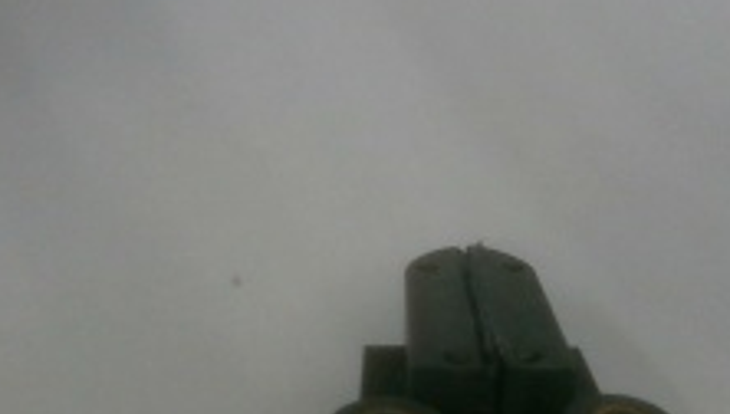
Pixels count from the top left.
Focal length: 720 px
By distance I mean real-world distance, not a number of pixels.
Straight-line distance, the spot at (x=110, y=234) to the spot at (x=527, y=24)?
approx 94 mm
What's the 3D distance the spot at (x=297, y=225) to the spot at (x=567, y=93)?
Best guess: 59 mm.
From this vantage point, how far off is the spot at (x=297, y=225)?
It's about 134 mm away.
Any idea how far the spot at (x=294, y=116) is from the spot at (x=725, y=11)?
My estimate is 92 mm.
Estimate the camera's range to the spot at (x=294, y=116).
It's roughly 145 mm from the lens.
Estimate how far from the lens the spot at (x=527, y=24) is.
Around 151 mm.
